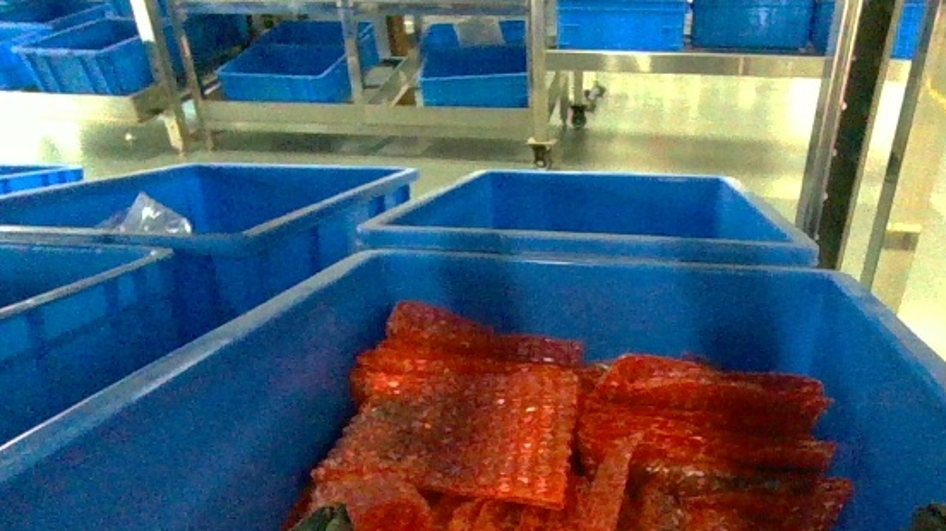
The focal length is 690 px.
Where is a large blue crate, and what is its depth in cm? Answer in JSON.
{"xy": [508, 213], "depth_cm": 92.4}
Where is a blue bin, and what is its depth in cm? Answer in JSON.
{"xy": [86, 310], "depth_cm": 43.3}
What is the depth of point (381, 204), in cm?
81.7
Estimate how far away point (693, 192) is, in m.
0.901
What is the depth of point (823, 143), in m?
0.726
